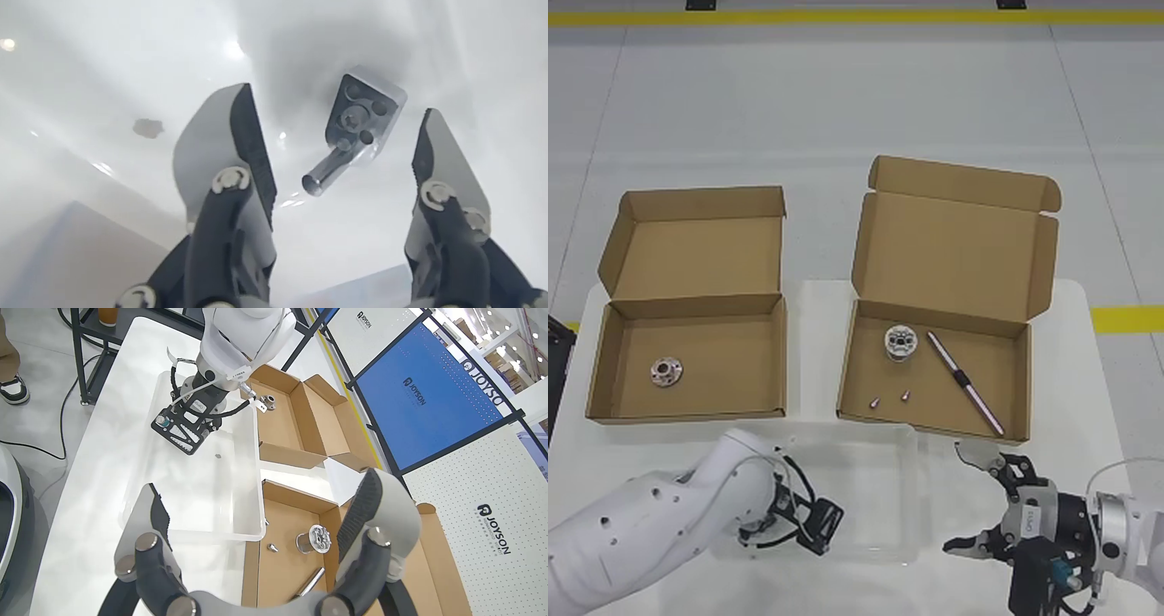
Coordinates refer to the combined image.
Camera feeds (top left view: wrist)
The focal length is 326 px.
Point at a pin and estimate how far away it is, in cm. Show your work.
Location: (355, 131)
Edge pixels: (326, 127), (380, 151)
Size in pixels = √((380 − 326)² + (151 − 127)²) = 59 px
Physical size ≈ 2.2 cm
Distance = focal length × physical size ÷ size in pixels = 326 × 2.2 ÷ 59 = 12.2 cm
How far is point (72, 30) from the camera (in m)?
0.107
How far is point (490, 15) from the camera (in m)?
0.114
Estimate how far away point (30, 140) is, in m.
0.135
